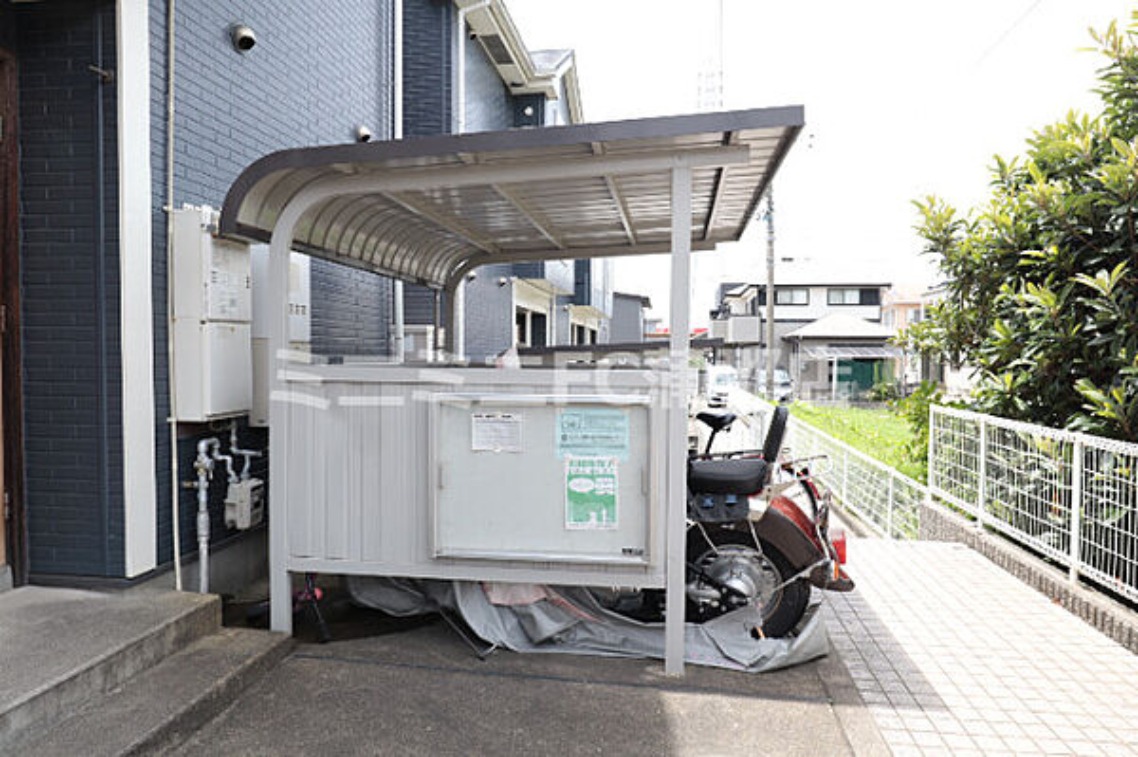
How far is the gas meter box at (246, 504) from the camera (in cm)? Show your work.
Edges: (244, 478), (244, 530)
Actual size ≈ 31.2 cm
Size in the image = 530 - 478 = 52 px
Focal length ≈ 770 px
Distance = focal length × actual size / size in the image = 770 × 31.2 / 52 = 462.0 cm
